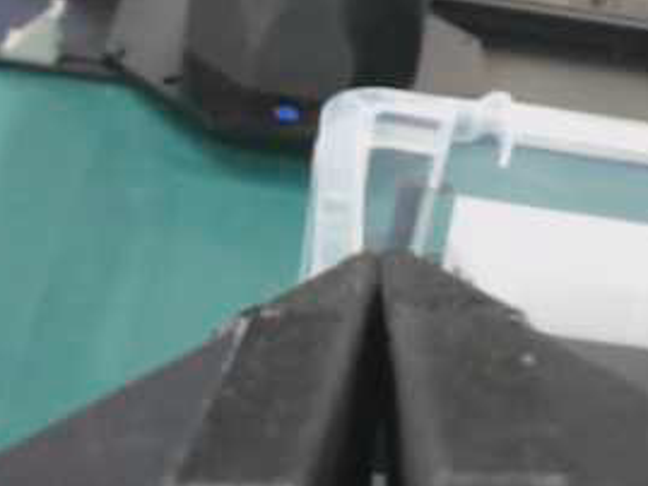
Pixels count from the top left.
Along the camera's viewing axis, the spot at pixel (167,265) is 26 in out.
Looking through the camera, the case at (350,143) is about 19 in away.
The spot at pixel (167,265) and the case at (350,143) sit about 8 in from each other.
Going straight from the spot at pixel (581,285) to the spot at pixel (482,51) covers 15 in.
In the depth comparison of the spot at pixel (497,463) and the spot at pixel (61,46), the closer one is the spot at pixel (497,463).
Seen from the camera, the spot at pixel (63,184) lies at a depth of 28 in.
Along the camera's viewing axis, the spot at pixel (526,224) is 20 in out.
